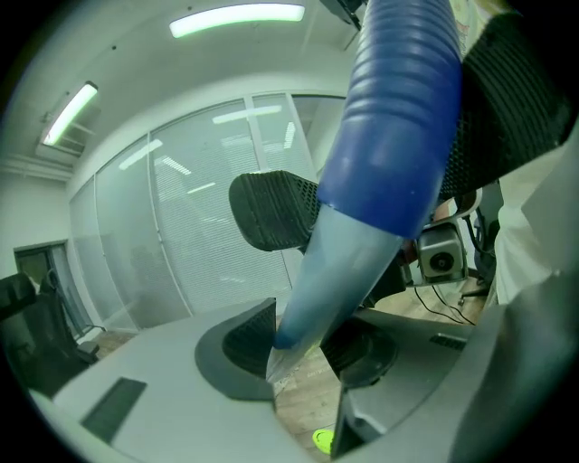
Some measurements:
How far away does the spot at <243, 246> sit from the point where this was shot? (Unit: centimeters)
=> 128.1 centimeters
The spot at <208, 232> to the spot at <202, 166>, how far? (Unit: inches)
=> 26.2 inches
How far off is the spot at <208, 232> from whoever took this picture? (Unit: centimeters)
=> 120.4 centimeters
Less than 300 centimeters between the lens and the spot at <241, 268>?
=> yep
